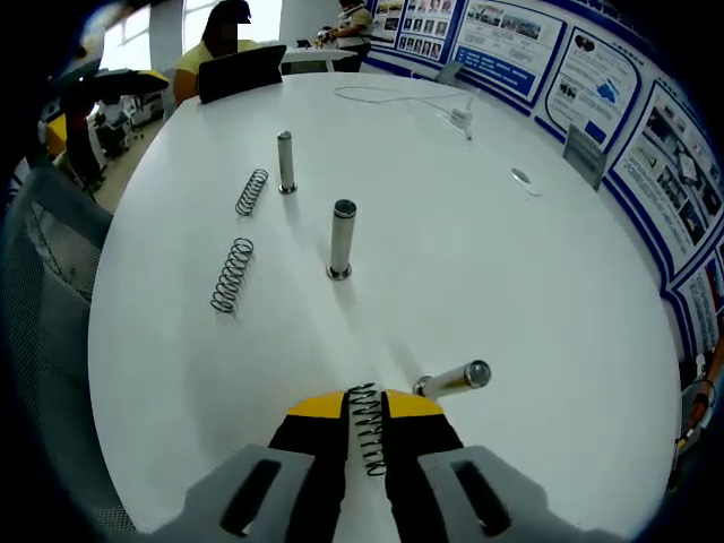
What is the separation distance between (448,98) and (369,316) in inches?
29.46

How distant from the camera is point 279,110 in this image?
0.32m

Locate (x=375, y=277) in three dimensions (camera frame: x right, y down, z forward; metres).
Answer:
(0.006, -0.002, 0.165)

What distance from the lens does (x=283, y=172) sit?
0.18 metres

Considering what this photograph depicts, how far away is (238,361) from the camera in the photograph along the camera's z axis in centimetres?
12.0

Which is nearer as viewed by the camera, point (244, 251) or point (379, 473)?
point (379, 473)

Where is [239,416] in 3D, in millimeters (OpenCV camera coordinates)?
(-71, 77, 103)

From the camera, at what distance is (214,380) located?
0.363 feet

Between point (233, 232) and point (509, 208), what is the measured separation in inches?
11.81

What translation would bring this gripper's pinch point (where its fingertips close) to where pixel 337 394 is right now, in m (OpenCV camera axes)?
(-0.017, -0.009, -0.025)

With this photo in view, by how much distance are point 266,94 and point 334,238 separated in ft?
1.69

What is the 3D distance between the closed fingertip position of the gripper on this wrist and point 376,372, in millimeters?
10

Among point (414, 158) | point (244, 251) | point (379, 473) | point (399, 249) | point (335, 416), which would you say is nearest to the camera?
point (335, 416)

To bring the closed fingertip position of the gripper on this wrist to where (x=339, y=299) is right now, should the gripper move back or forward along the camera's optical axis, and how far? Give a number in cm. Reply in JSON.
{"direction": "forward", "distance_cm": 2.7}

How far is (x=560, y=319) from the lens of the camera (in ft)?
0.57

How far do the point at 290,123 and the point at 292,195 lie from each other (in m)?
0.18

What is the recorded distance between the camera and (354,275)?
0.16m

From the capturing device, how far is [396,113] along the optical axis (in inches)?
14.17

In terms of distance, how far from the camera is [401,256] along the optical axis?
179 mm

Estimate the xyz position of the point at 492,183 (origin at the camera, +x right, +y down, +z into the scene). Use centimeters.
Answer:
(17.2, -13.2, 27.3)

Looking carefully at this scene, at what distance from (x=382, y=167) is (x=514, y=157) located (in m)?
0.33

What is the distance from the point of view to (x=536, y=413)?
0.407 feet

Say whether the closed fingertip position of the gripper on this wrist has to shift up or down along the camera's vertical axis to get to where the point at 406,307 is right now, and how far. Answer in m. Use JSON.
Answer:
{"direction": "up", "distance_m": 0.044}

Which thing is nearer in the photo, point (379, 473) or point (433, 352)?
point (379, 473)

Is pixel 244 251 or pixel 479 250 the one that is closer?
pixel 244 251

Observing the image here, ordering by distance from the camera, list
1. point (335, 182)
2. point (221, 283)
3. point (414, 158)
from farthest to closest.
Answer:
point (414, 158) → point (335, 182) → point (221, 283)

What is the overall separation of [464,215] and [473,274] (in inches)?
2.85
